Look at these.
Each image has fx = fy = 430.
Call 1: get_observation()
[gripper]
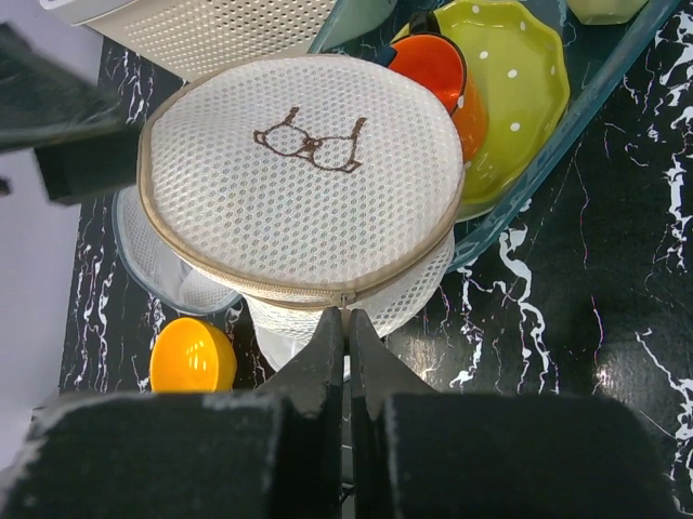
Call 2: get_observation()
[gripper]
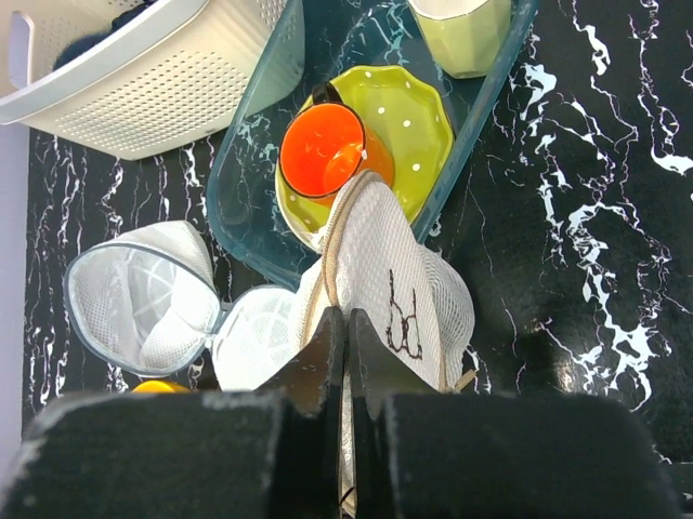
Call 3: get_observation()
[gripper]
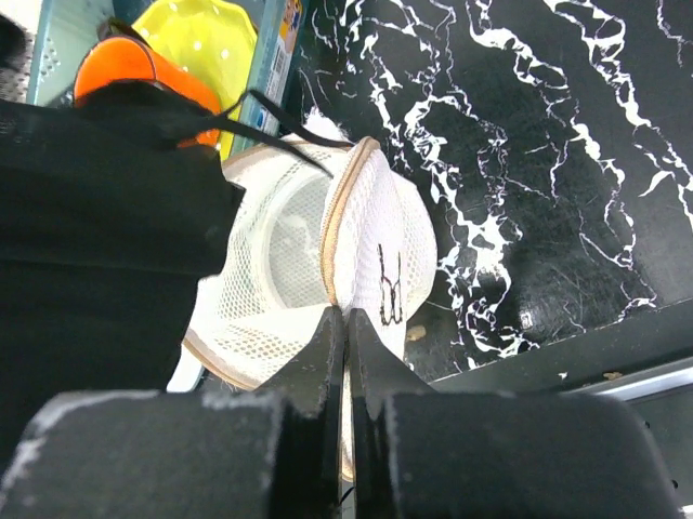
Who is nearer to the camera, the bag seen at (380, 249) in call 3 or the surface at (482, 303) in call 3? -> The bag seen at (380, 249) in call 3
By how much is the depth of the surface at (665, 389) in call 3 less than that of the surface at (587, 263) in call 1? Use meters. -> 0.049 metres
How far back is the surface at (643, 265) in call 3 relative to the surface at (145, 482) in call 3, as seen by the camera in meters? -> 0.262 metres
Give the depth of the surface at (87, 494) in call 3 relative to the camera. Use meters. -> 0.030 metres
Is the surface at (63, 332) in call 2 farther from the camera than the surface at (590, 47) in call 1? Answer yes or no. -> Yes
